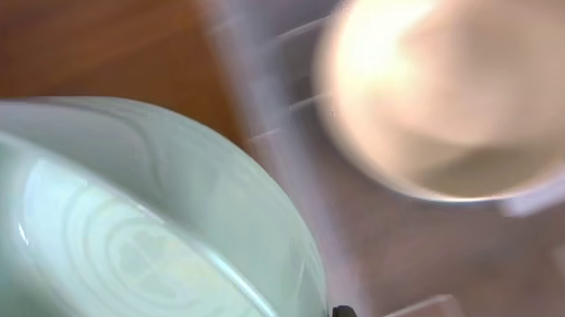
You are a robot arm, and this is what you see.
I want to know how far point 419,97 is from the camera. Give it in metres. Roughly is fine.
0.35 metres.
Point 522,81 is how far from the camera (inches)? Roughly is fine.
13 inches.
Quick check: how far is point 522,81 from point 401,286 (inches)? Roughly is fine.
8 inches.
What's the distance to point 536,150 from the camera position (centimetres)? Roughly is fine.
29 centimetres.
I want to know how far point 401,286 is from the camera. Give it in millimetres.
338 millimetres.
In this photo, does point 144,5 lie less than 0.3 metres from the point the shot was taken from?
No.
